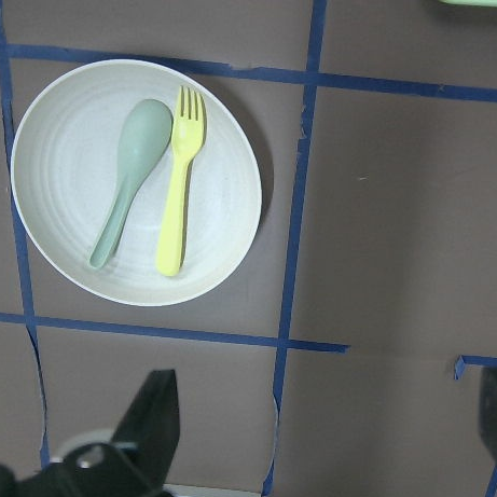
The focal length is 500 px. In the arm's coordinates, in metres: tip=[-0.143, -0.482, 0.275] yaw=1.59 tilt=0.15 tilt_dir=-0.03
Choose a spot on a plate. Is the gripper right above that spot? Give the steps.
Plate: at (224, 199)
Where the gripper would land: (314, 185)
Offset right in the image: about -0.075 m
Offset up in the image: about -0.011 m
Image right, in the arm's axes = (cos(yaw), sin(yaw)) = (cos(1.59), sin(1.59)) = (-0.019, 1.000)
Image up, in the arm's axes = (-sin(yaw), cos(yaw)) = (-1.000, -0.019)
Move = offset right * image right + offset up * image up = -0.075 * (-0.019, 1.000) + (-0.011) * (-1.000, -0.019) = (0.012, -0.075) m
Goal = tip + move = (-0.143, -0.482) + (0.012, -0.075) = (-0.131, -0.557) m
Distance to move = sqrt(0.012^2 + (-0.075)^2) = 0.076 m
Lined up (within 0.02 m)? 0.076 >= 0.02, so no
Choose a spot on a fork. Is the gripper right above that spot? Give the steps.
Fork: at (176, 183)
Where the gripper would land: (314, 185)
Offset right in the image: about -0.112 m
Offset up in the image: about 0.005 m
Image right, in the arm's axes = (cos(yaw), sin(yaw)) = (cos(1.59), sin(1.59)) = (-0.019, 1.000)
Image up, in the arm's axes = (-sin(yaw), cos(yaw)) = (-1.000, -0.019)
Move = offset right * image right + offset up * image up = -0.112 * (-0.019, 1.000) + 0.005 * (-1.000, -0.019) = (-0.003, -0.112) m
Goal = tip + move = (-0.143, -0.482) + (-0.003, -0.112) = (-0.146, -0.594) m
Distance to move = sqrt((-0.003)^2 + (-0.112)^2) = 0.112 m
Lined up (within 0.02 m)? 0.112 >= 0.02, so no
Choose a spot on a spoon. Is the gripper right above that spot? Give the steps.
Spoon: at (130, 177)
Where the gripper would land: (314, 185)
Offset right in the image: about -0.148 m
Offset up in the image: about 0.012 m
Image right, in the arm's axes = (cos(yaw), sin(yaw)) = (cos(1.59), sin(1.59)) = (-0.019, 1.000)
Image up, in the arm's axes = (-sin(yaw), cos(yaw)) = (-1.000, -0.019)
Move = offset right * image right + offset up * image up = -0.148 * (-0.019, 1.000) + 0.012 * (-1.000, -0.019) = (-0.009, -0.148) m
Goal = tip + move = (-0.143, -0.482) + (-0.009, -0.148) = (-0.152, -0.630) m
Distance to move = sqrt((-0.009)^2 + (-0.148)^2) = 0.148 m
Lined up (within 0.02 m)? 0.148 >= 0.02, so no
